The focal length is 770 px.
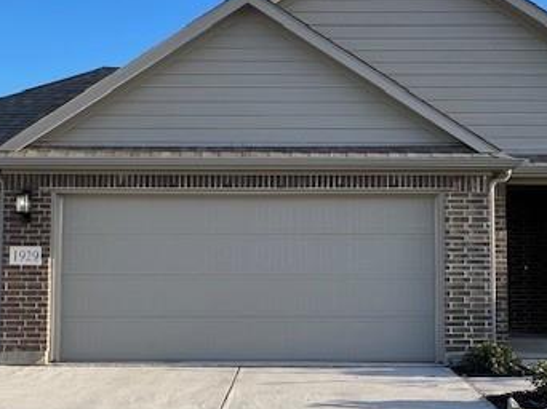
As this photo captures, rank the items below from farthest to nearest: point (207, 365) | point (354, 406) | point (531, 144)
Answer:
point (531, 144), point (207, 365), point (354, 406)

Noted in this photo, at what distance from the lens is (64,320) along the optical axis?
10367 mm

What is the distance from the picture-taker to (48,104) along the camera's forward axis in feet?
43.6

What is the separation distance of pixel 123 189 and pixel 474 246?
4736mm

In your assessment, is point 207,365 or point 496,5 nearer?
point 207,365

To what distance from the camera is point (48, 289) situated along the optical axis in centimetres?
1025

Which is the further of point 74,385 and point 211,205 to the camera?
point 211,205

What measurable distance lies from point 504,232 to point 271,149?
3.73 metres

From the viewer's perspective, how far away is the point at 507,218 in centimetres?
1371

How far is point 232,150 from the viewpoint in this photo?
10.5m

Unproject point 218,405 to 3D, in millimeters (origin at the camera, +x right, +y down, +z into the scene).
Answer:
(-542, 1973, 7561)

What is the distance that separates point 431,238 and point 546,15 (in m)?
4.46

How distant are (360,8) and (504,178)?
4146 millimetres

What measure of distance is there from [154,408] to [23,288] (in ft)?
11.8

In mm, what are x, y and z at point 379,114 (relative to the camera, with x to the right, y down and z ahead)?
(1453, -1233, 10560)

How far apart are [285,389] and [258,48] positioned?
4.80 meters

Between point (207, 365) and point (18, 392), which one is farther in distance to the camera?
point (207, 365)

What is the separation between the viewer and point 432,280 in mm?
10327

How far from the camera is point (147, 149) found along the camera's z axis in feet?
34.5

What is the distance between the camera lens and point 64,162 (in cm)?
1018

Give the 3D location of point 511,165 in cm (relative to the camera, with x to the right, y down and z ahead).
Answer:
(312, -52, 1014)

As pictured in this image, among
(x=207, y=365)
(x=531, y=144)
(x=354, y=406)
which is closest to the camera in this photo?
(x=354, y=406)

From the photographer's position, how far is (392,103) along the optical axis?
10.5 m
